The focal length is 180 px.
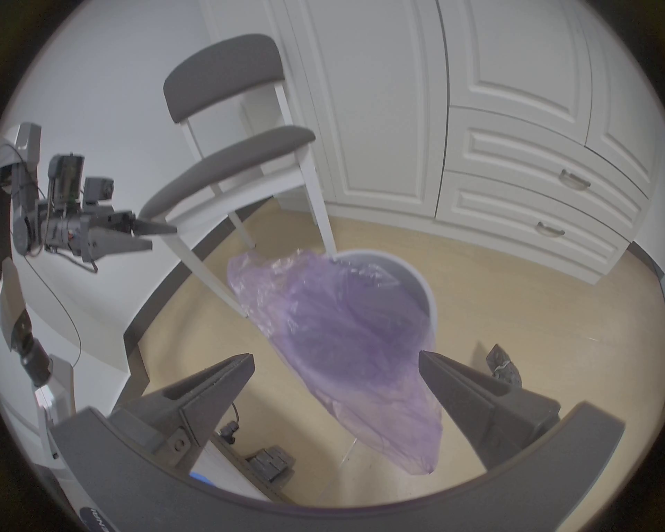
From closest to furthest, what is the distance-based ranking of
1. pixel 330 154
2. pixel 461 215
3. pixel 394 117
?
pixel 394 117 → pixel 461 215 → pixel 330 154

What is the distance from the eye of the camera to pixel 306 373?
19.2 centimetres

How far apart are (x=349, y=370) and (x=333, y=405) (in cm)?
4.3

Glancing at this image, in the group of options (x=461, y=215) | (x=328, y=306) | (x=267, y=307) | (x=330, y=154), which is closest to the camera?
(x=328, y=306)

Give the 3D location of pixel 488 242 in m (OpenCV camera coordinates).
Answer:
(0.558, -0.085, 0.513)

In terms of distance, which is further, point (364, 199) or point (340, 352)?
point (364, 199)

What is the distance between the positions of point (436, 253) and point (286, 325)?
1.839ft

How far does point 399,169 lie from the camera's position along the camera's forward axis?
50.5 centimetres

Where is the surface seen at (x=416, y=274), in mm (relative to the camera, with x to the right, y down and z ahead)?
(131, 13, 263)

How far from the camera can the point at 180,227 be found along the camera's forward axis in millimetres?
295

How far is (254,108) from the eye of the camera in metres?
0.52

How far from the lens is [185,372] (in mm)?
455

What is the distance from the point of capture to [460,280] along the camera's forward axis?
484 mm

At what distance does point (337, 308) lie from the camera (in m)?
0.22

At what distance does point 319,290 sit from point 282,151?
0.22 meters

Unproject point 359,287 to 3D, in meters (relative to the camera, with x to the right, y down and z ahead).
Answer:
(0.037, 0.028, 0.240)

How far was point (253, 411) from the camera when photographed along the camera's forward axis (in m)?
0.36

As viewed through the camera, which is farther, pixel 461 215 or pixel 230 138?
pixel 230 138

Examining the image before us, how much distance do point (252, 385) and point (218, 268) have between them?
0.59m

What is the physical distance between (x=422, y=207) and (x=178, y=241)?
0.71 m

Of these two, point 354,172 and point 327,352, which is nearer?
point 327,352

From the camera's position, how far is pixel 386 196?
0.61m

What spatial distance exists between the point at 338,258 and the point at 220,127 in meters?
0.83
